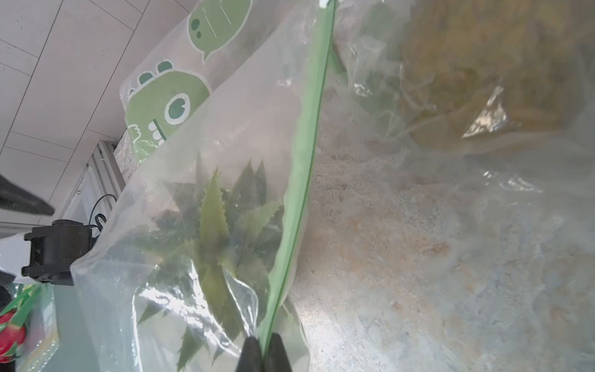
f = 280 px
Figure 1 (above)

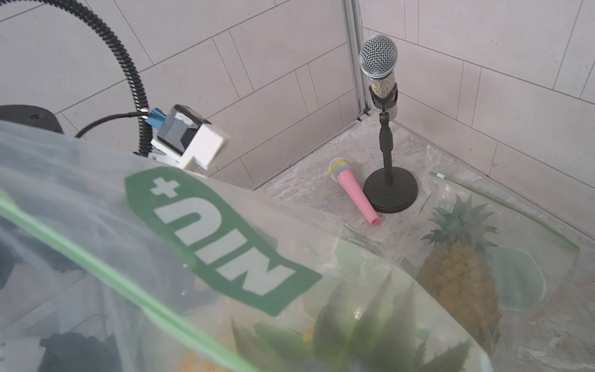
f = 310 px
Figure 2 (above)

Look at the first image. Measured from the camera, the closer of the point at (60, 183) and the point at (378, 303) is the point at (378, 303).
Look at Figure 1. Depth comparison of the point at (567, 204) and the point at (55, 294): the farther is the point at (55, 294).
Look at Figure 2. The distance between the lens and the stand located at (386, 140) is 21.4 inches.
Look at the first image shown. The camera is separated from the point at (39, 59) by 18.8 inches.
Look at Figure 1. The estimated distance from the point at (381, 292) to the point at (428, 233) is 2.7 inches.
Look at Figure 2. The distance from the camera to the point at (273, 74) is 29.5 inches.
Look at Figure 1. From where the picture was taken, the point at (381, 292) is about 11.2 inches away.
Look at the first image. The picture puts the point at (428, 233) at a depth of 10.8 inches.
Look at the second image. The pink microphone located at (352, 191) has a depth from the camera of 24.9 inches.
